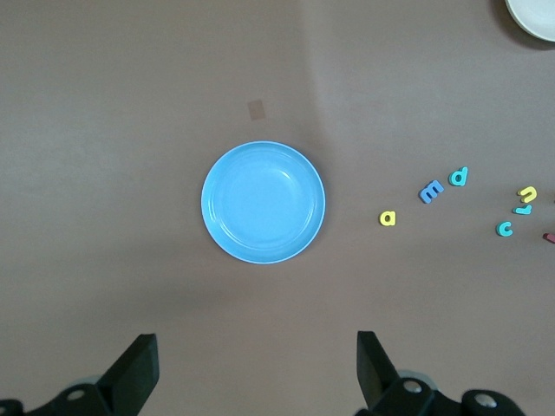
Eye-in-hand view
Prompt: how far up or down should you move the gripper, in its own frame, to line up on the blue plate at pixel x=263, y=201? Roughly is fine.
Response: 2 inches up.

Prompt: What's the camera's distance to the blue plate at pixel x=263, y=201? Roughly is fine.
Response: 22 inches.

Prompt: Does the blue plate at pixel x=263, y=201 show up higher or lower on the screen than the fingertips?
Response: Higher.

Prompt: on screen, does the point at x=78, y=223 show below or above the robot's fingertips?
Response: Above.

